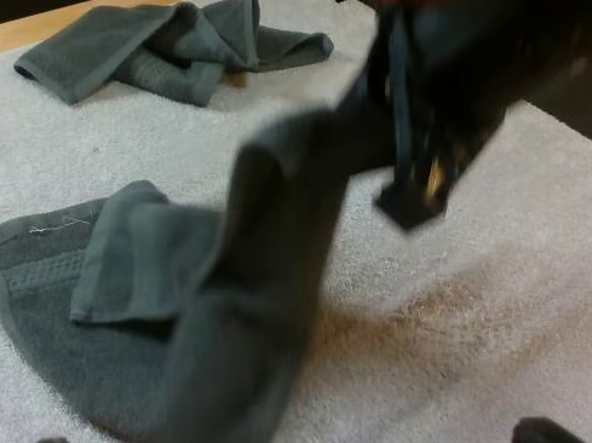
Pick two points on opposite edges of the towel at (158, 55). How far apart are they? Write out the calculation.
Real size ~ 28.9 cm
Edge pixels: (15, 67), (331, 41)
Size in pixels = sqrt((331 - 15)**2 + (67 - 41)**2) = 317 px
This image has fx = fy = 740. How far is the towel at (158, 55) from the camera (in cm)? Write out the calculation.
Distance = focal length * real size / size in pixels = 740 * 28.9 / 317 = 67.5 cm
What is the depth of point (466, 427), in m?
0.450
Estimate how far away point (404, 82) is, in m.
0.290
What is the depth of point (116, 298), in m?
0.478
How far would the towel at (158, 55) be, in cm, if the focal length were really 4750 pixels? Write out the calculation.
Distance = focal length * real size / size in pixels = 4750 * 28.9 / 317 = 433.0 cm
